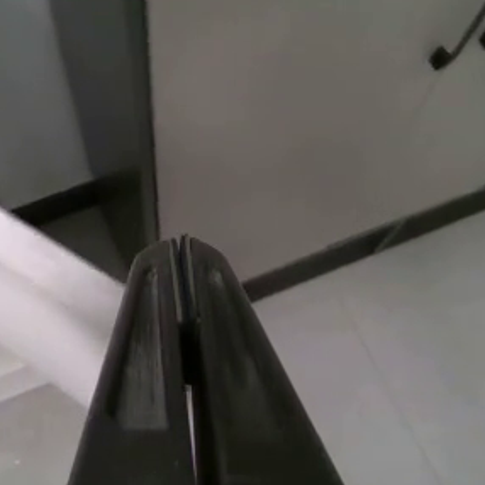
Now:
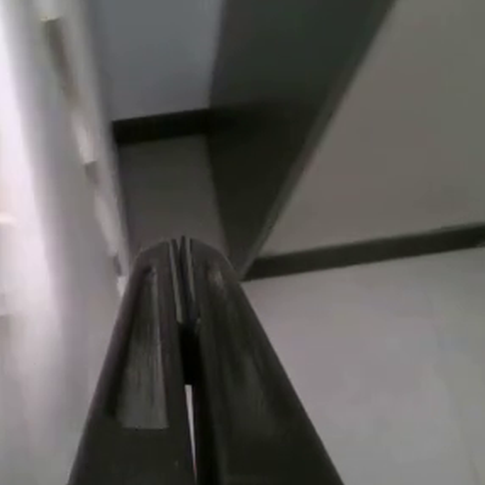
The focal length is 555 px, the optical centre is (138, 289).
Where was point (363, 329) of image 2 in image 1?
[293, 355]
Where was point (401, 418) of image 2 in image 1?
[351, 433]
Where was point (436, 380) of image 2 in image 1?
[375, 388]
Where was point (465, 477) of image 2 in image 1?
[427, 477]
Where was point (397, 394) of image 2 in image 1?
[342, 410]
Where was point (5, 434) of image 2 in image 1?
out of view
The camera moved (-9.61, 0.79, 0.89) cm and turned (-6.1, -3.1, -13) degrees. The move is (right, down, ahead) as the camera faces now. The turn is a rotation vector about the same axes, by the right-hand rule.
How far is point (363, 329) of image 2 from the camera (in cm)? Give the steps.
Match in image 1: (293, 355)
Lens distortion: small
With the camera's turn undone = (293, 355) rotated by (6.1, 3.1, 13) degrees = (311, 333)
Disparity in x = 311 - 363 = -52 px
Pixels from centre = 311 - 138 = 173 px
Depth = (focal length * move right - pixels from centre * move ahead) / disparity = (555 * (-9.61) - 173 * 0.89) / (-52) = (-5333.55 - 153.97) / (-52) = -5487.52 / (-52) = 105.5 cm
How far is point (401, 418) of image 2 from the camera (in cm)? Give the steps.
Match in image 1: (351, 433)
Lens distortion: small
With the camera's turn undone = (351, 433) rotated by (6.1, 3.1, 13) degrees = (348, 421)
Disparity in x = 348 - 401 = -53 px
Pixels from centre = 348 - 138 = 210 px
Depth = (focal length * move right - pixels from centre * move ahead) / disparity = (555 * (-9.61) - 210 * 0.89) / (-53) = (-5333.55 - 186.9) / (-53) = -5520.45 / (-53) = 104.2 cm
